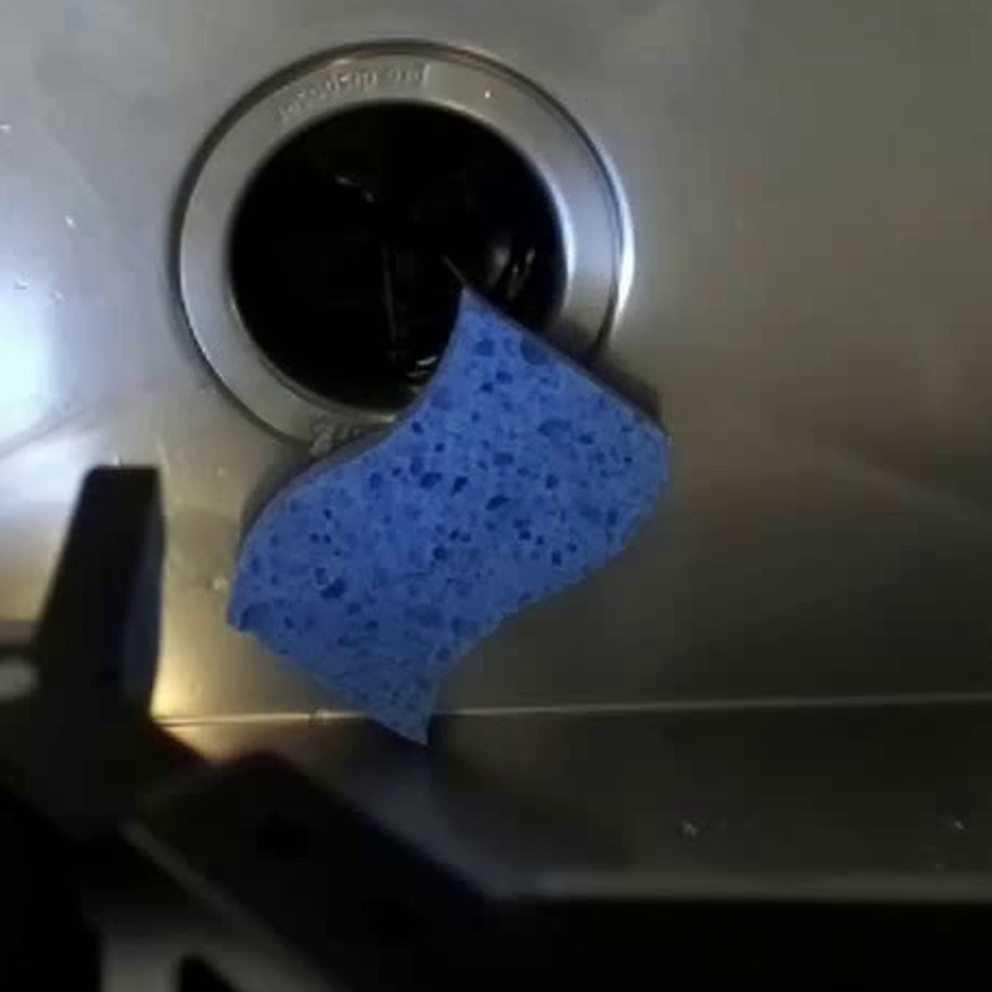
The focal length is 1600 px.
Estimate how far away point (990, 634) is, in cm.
45.2
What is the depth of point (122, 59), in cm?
39.7
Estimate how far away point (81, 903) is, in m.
0.099
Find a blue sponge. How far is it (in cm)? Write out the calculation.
Location: (442, 525)
Opposite edges: (306, 669), (587, 374)
Size in pixels = sqrt((587 - 306)^2 + (669 - 374)^2) = 407 px
True size ≈ 11.2 cm
Distance = focal length * true size / size in pixels = 1600 * 11.2 / 407 = 44.0 cm
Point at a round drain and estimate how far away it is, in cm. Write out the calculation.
Location: (394, 188)
Opposite edges: (183, 298), (592, 155)
Size in pixels = sqrt((592 - 183)^2 + (298 - 155)^2) = 433 px
True size ≈ 11.3 cm
Distance = focal length * true size / size in pixels = 1600 * 11.3 / 433 = 41.8 cm
